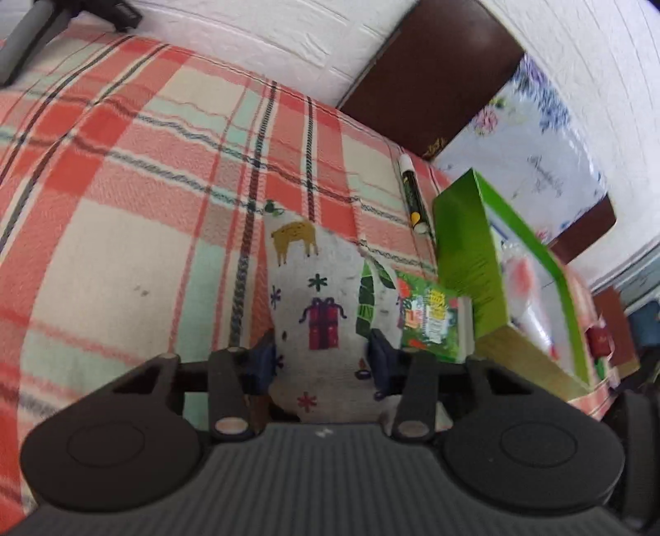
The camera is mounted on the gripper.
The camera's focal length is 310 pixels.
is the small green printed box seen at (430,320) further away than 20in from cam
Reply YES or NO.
NO

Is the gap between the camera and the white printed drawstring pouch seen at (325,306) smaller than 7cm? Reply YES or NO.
NO

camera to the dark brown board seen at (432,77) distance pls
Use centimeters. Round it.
34cm

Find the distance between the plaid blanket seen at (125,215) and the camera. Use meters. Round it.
0.15m

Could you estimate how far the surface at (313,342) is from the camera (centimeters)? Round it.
13cm

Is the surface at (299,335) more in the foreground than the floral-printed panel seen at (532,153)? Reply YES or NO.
YES

